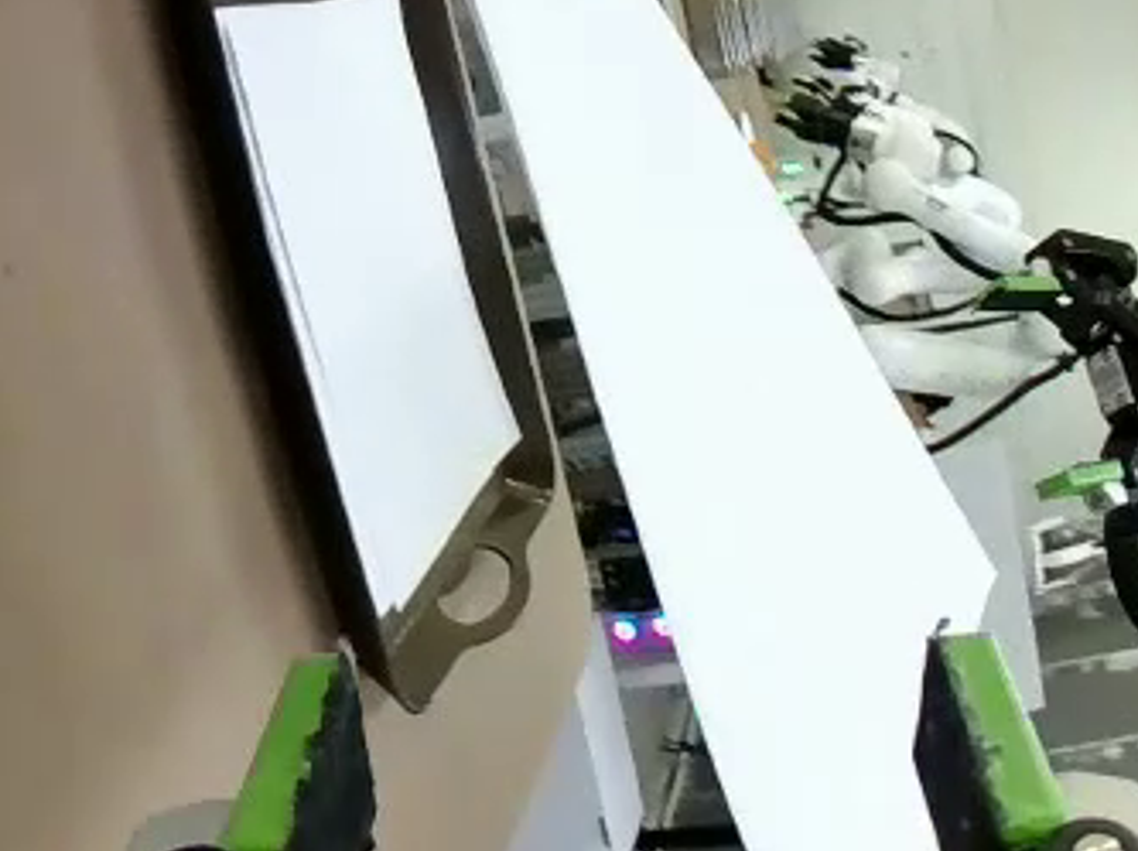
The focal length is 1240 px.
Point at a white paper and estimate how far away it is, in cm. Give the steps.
Location: (360, 230)
Endpoints: (301, 5), (448, 535)
Span in the image = √((448 − 301)² + (535 − 5)²) = 550 px
True span ≈ 29.4 cm
Depth = focal length × true span ÷ span in the image = 1240 × 29.4 ÷ 550 = 66.3 cm
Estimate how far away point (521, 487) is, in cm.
77.2
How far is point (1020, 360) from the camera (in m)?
2.329
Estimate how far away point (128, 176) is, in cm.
44.7
